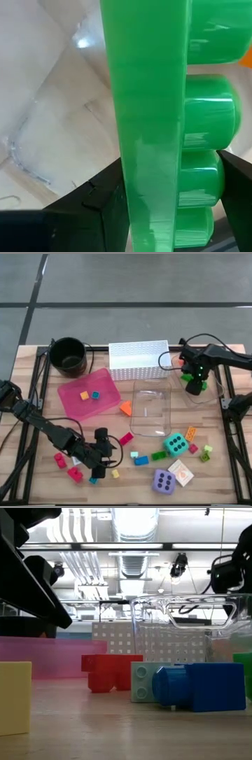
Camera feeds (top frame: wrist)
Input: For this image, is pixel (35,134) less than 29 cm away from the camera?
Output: yes
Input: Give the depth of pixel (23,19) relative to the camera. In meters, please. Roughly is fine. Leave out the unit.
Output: 0.14
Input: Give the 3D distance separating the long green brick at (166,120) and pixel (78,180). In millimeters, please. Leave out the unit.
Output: 134
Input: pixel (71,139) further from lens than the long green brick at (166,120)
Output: yes
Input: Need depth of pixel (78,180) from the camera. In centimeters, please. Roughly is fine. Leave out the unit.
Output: 18
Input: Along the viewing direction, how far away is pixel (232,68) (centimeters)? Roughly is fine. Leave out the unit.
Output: 14
